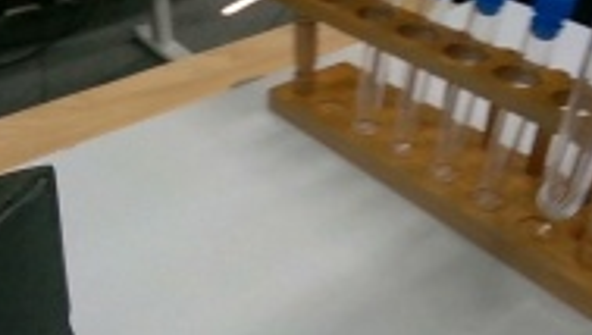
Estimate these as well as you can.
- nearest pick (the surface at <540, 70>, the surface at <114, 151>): the surface at <540, 70>
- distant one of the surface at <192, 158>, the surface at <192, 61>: the surface at <192, 61>
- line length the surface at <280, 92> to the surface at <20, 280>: 36 cm
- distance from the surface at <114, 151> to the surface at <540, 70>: 24 cm
